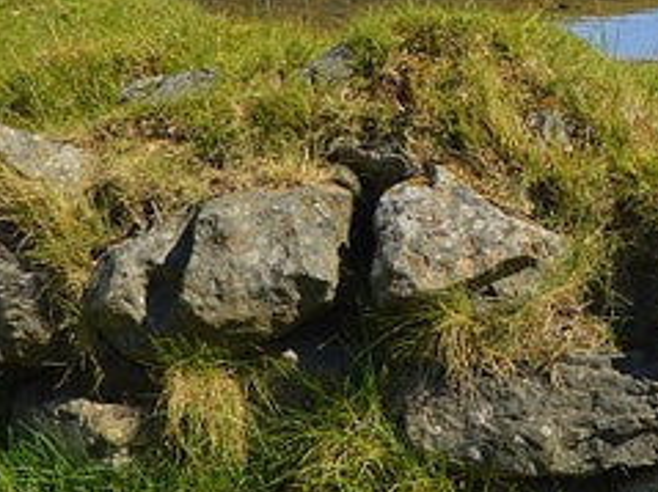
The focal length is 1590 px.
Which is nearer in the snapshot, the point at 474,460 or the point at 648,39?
the point at 474,460

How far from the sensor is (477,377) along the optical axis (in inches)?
277

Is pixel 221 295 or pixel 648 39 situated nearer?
pixel 221 295

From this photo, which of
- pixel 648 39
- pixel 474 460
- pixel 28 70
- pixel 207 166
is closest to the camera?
pixel 474 460

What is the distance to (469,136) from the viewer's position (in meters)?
7.80

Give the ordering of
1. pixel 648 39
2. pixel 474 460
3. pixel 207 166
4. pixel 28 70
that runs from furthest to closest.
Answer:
1. pixel 648 39
2. pixel 28 70
3. pixel 207 166
4. pixel 474 460

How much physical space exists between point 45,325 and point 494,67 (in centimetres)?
259

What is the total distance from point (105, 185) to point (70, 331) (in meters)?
0.82

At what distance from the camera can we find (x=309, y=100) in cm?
826

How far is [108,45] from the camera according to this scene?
33.2 feet

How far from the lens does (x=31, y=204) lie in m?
7.89

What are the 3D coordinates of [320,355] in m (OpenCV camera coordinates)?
(-0.03, 0.51, 7.42)

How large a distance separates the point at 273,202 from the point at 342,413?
105cm

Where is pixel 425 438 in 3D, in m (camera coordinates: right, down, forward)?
(0.43, 0.86, 7.04)

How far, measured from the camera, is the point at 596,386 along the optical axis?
692 centimetres

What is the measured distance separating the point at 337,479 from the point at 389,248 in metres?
1.06

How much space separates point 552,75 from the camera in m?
8.19

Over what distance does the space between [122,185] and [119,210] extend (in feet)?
0.41

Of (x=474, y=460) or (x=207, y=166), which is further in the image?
(x=207, y=166)

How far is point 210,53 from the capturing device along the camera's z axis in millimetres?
9690

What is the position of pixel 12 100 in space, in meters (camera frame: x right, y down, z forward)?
(-1.95, -0.90, 9.97)

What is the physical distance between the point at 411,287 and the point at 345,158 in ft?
3.77

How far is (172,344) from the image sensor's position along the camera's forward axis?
7.38m
